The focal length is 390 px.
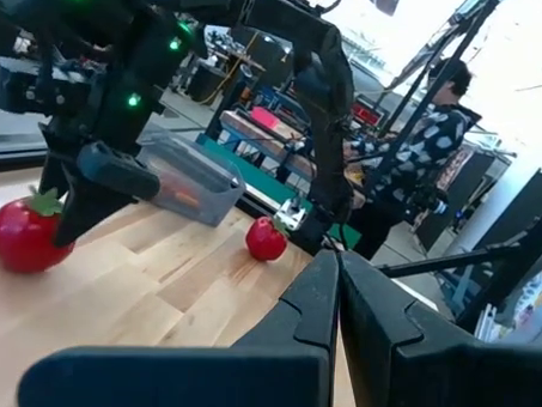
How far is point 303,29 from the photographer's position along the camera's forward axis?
425mm

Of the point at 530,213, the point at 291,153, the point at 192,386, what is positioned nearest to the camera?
the point at 192,386

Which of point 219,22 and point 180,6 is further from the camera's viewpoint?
point 219,22

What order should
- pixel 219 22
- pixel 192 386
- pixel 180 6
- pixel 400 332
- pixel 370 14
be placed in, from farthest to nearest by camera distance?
1. pixel 370 14
2. pixel 219 22
3. pixel 180 6
4. pixel 400 332
5. pixel 192 386

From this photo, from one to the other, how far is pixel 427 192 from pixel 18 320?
1.587 m

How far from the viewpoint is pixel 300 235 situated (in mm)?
779

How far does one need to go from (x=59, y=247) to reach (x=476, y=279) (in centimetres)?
287.8

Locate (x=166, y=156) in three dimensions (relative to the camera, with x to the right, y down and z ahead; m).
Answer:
(-0.202, -0.093, 0.779)

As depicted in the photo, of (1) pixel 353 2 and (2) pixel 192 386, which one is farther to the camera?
(1) pixel 353 2

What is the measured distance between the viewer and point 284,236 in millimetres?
624

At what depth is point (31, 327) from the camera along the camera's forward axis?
1.047ft

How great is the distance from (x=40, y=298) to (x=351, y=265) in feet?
1.119

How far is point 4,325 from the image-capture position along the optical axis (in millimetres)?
310

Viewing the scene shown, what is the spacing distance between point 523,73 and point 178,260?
504.6 cm

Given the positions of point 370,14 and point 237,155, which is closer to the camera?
point 237,155

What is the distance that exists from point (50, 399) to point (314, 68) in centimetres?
52.8

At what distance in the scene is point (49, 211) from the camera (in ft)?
1.164

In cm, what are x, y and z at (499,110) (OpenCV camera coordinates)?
(280.3, -114.0, 450.3)

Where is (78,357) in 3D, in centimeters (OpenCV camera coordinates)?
(-1.7, 1.4, 3.6)

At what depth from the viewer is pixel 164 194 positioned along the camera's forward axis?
0.609 m

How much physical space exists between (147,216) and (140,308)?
0.636 ft

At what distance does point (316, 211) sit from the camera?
30.67 inches

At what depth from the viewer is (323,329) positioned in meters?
0.062
